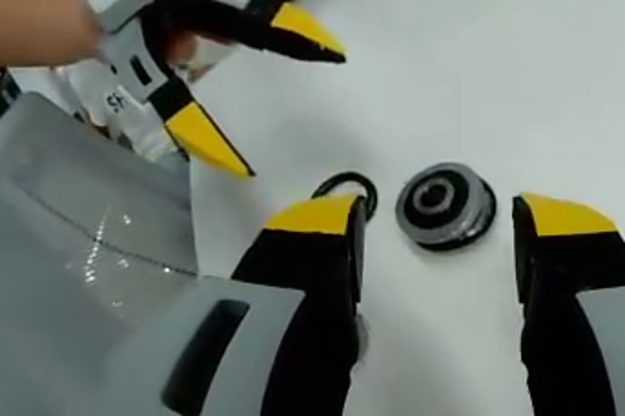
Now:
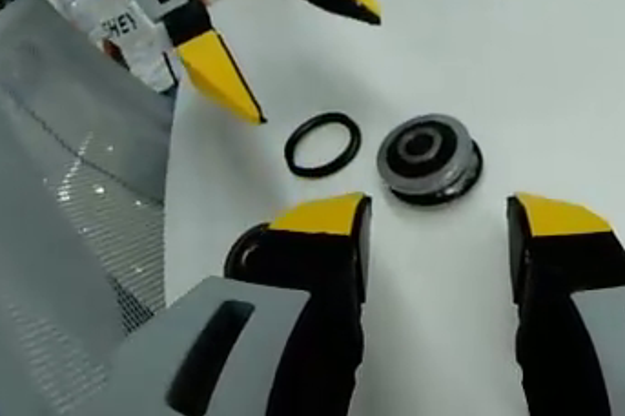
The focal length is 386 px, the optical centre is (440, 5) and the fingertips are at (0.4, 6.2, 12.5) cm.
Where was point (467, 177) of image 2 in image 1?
[483, 217]
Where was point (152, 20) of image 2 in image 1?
[139, 102]
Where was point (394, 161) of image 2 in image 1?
[411, 214]
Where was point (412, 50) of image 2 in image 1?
[401, 86]
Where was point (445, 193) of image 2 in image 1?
[465, 235]
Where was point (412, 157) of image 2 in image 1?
[428, 209]
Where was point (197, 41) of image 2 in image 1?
[182, 113]
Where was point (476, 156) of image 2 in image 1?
[488, 194]
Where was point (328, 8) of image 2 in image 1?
[300, 57]
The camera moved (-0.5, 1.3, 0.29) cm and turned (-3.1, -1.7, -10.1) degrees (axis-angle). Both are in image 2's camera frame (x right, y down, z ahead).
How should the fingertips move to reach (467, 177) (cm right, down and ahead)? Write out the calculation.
In image 1: (483, 217)
Lens distortion: too large to triangulate
Depth ≈ 14.8 cm
Right of the camera ≈ 1.1 cm
Down from the camera ≈ 7.1 cm
Offset = (right, down, depth) - fingertips = (1.1, 7.1, 14.8) - (0.4, 6.2, 12.5) = (0.7, 0.9, 2.3) cm
If I closed now, would that point be between the fingertips? no
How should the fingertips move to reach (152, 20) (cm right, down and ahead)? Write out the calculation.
In image 1: (139, 102)
Lens distortion: too large to triangulate
Depth ≈ 14.4 cm
Right of the camera ≈ -13.5 cm
Down from the camera ≈ 0.7 cm
Offset = (right, down, depth) - fingertips = (-13.5, 0.7, 14.4) - (0.4, 6.2, 12.5) = (-13.9, -5.5, 1.9) cm
If I closed now, would that point be between the fingertips? no
